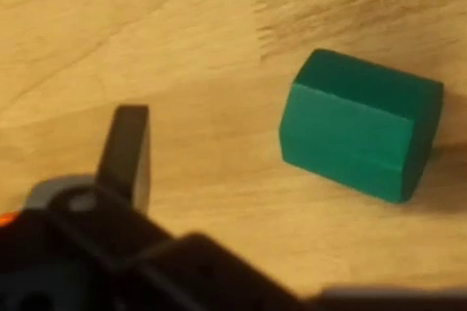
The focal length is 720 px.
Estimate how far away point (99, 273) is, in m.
0.10
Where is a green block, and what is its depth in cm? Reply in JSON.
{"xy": [362, 111], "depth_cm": 20.2}
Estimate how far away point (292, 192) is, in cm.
25.0
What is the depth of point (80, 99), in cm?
29.6
